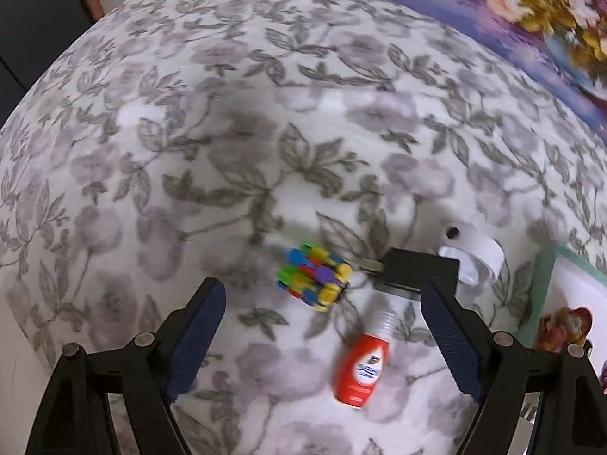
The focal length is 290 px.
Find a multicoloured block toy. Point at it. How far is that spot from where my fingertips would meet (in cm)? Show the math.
Where the fingertips would meet: pixel (320, 279), depth ≈ 13.1 cm
Multicoloured block toy: pixel (316, 276), depth ≈ 17.3 cm
Forward = object depth − fingertip depth = 17.3 − 13.1 = 4.2 cm
Right of the fingertips ≈ -0.3 cm
Down from the fingertips ≈ 0.9 cm
Total distance = √(forward² + right² + down²) = √(4.2² + (-0.3)² + 0.9²) = 4.3 cm
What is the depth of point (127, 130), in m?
0.243
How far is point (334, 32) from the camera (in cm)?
31.2
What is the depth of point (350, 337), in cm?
19.0
